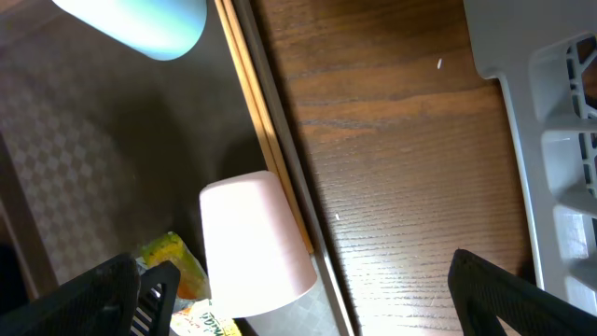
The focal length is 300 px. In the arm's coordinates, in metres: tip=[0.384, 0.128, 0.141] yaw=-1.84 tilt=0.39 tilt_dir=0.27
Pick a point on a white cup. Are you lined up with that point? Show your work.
White cup: pixel (252, 244)
Spot straight below the gripper: (335, 192)
Gap right in the image: about -0.047 m
Gap up in the image: about -0.024 m
Image right, in the arm's axes = (cos(yaw), sin(yaw)) = (cos(-1.84), sin(-1.84)) = (-0.266, -0.964)
Image up, in the arm's axes = (-sin(yaw), cos(yaw)) = (0.964, -0.266)
Move = gap right * image right + gap up * image up = -0.047 * (-0.266, -0.964) + (-0.024) * (0.964, -0.266) = (-0.011, 0.052) m
Target = tip + move = (0.384, 0.128) + (-0.011, 0.052) = (0.373, 0.180) m
Distance to move = sqrt((-0.011)^2 + 0.052^2) = 0.053 m
Lined up (within 0.02 m)? 0.053 >= 0.02, so no
